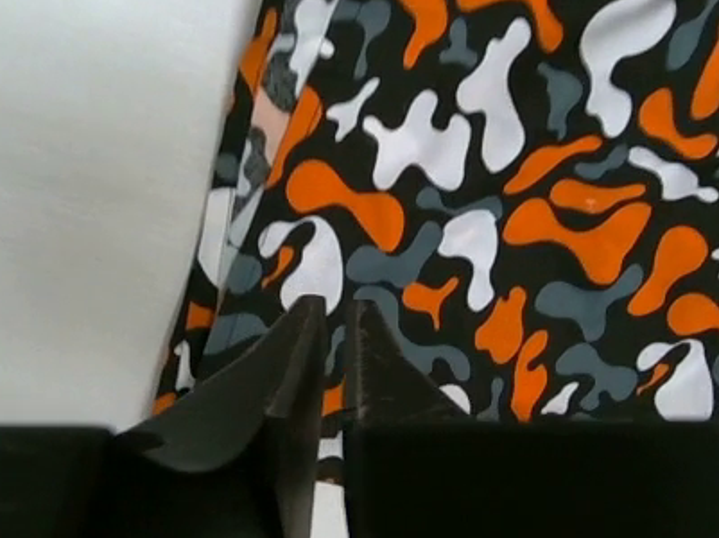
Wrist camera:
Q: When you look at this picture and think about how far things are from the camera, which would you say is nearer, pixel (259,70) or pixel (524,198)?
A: pixel (259,70)
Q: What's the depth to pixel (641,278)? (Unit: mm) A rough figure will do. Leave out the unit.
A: 352
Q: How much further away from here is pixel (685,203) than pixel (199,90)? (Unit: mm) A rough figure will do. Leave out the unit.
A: 52
